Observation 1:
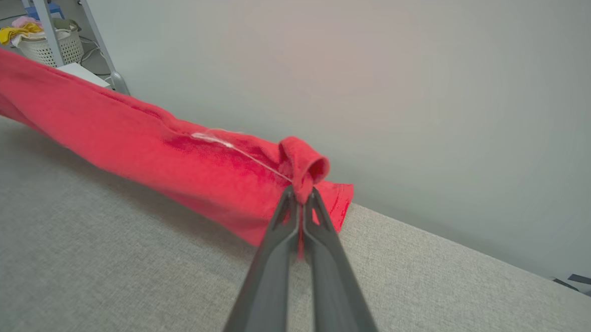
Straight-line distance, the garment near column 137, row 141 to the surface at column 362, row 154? 34.9 centimeters
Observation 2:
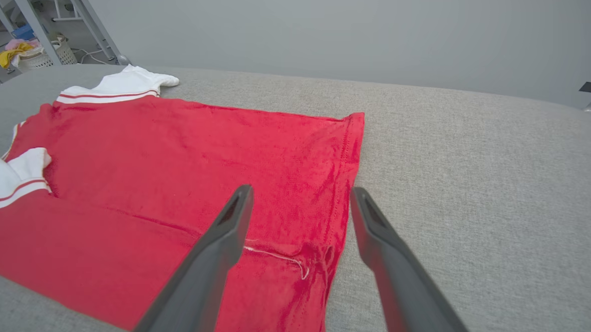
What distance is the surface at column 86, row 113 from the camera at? 32.7 centimeters
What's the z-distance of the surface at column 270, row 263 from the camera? 18.3 centimeters
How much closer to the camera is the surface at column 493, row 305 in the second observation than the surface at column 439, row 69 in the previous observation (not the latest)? 14.9 centimeters
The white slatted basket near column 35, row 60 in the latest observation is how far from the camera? 112.5 centimeters
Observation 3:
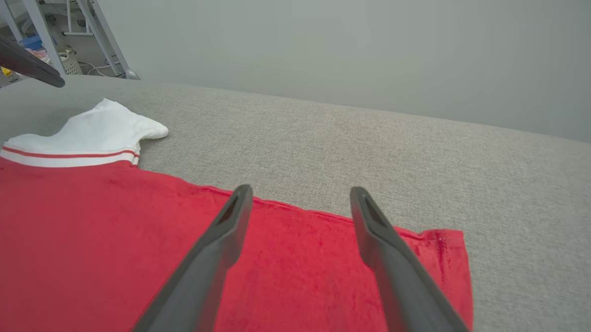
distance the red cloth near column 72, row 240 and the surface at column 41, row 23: 122.8 centimeters
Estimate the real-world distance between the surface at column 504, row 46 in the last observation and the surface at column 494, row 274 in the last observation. 41.2 centimeters
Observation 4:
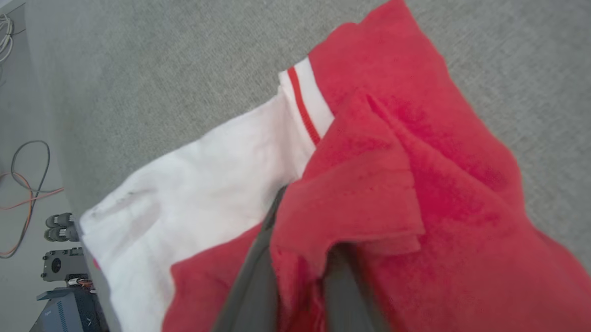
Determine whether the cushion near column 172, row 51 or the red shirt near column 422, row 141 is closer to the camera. the red shirt
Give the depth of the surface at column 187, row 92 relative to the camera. 14.0 centimeters
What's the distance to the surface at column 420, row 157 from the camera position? 7.7 centimeters
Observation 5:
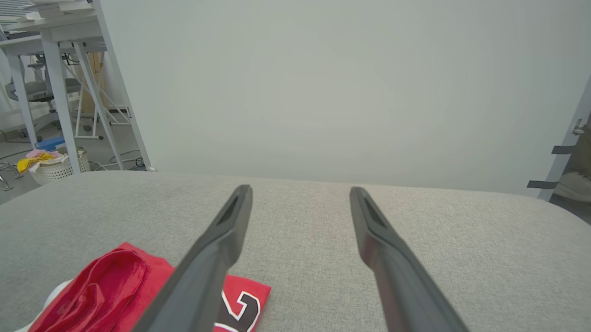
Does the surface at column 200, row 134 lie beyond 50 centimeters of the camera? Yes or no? yes
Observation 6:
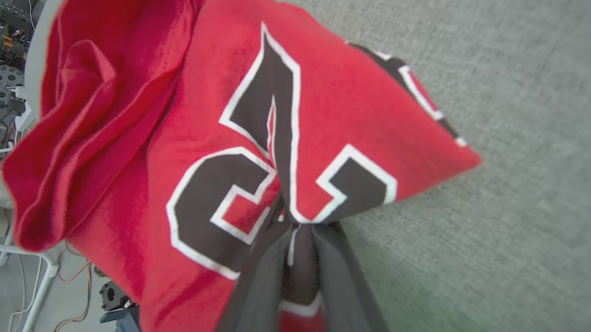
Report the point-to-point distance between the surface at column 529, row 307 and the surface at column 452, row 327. 2.3 centimeters
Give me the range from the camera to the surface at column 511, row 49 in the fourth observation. 9.5 centimeters
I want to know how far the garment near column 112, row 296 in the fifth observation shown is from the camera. 21.4 centimeters
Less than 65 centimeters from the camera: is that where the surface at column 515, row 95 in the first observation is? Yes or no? yes
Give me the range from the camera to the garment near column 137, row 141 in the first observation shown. 19.3 centimeters
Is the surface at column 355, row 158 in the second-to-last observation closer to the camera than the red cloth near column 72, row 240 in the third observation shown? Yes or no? no
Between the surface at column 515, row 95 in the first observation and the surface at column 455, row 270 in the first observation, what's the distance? 22.2 centimeters
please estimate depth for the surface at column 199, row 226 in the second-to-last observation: 35.1 centimeters
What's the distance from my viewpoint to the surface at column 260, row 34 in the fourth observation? 13.1 centimeters
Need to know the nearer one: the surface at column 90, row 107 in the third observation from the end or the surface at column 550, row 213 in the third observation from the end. the surface at column 550, row 213 in the third observation from the end
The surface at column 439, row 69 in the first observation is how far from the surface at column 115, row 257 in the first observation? 40.0 centimeters
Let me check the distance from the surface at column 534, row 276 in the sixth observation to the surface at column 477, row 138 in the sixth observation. 4.5 centimeters
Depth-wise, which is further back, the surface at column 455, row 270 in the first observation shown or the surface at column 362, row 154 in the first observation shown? the surface at column 362, row 154 in the first observation shown
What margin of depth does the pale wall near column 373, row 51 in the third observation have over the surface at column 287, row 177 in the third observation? 24.2 centimeters
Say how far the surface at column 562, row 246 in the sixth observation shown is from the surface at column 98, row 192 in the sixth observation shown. 18.4 centimeters
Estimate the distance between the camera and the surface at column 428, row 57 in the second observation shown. 48.5 centimeters
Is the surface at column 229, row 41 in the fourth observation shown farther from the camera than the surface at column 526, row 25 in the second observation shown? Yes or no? no
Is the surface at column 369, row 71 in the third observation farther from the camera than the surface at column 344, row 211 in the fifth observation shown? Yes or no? yes
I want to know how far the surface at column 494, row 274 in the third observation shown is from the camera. 15.9 centimeters
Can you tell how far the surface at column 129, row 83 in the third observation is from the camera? 39.7 centimeters
